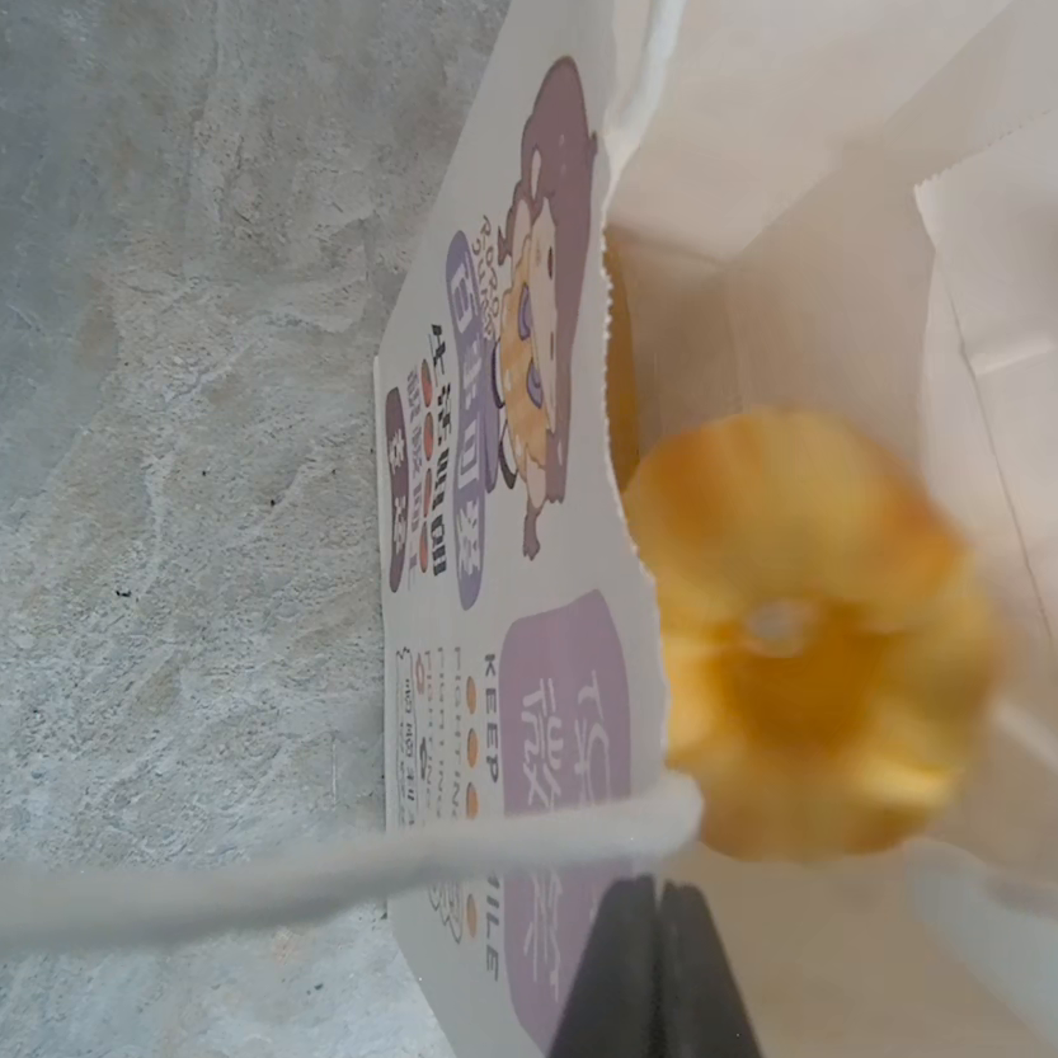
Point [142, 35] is 0.0 inches above the tabletop.
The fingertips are 10.5 inches off the tabletop.
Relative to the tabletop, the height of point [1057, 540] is 8.5 inches.
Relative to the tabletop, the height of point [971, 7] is 9.3 inches.
